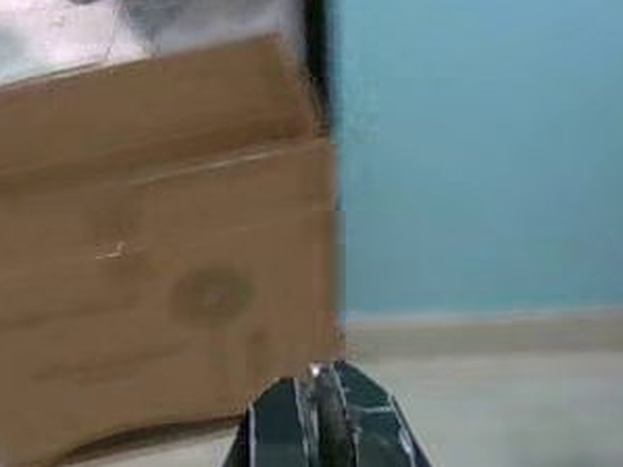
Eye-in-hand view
Find the distance between the cardboard box @ (x=103, y=257) and the camera. Answer in a sentence.
Answer: The camera is 791 mm from the cardboard box @ (x=103, y=257).
Say which is nearer to the lens: pixel (x=261, y=434) or pixel (x=236, y=338). Tell me briefly.
Answer: Pixel (x=261, y=434), I think.
What's the distance to pixel (x=259, y=124) from the camera position? Answer in a sentence.
Answer: Its depth is about 935 mm.
Depth reading at pixel (x=144, y=355)? Answer in a sentence.
Answer: Its depth is about 879 mm.
how far between pixel (x=236, y=338) and the cardboard box @ (x=103, y=257)
Answer in a sentence.
Answer: The distance is about 183 mm.
the depth at pixel (x=253, y=80)? Tell me briefly.
Answer: Roughly 909 mm.
What's the camera's distance to pixel (x=209, y=126)? Answer in a sentence.
Answer: Its depth is about 922 mm.
distance camera pixel (x=388, y=205)
Answer in a sentence.
Answer: It's roughly 944 mm from the lens.
